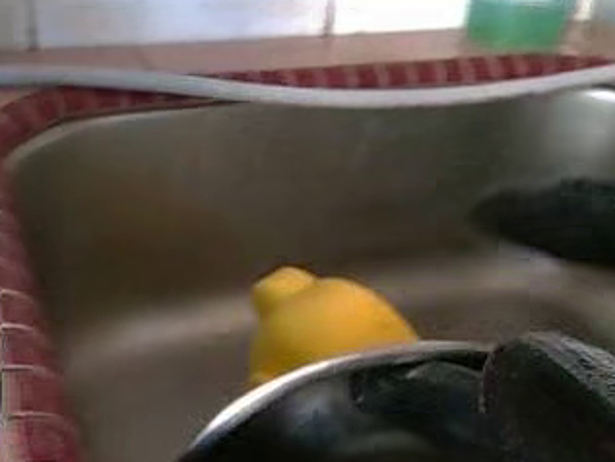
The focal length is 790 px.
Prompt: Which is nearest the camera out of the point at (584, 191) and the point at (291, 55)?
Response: From the camera's viewpoint, the closer of the point at (584, 191) and the point at (291, 55) is the point at (584, 191).

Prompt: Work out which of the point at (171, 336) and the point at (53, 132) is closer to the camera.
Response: Comparing how far the point at (171, 336) and the point at (53, 132) are from the camera, the nearer is the point at (53, 132).

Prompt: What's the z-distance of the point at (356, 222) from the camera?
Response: The estimated depth of the point at (356, 222) from the camera is 49.7 cm.

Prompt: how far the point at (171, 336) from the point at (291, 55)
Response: Straight-line distance, the point at (171, 336) to the point at (291, 55): 18.9 cm.

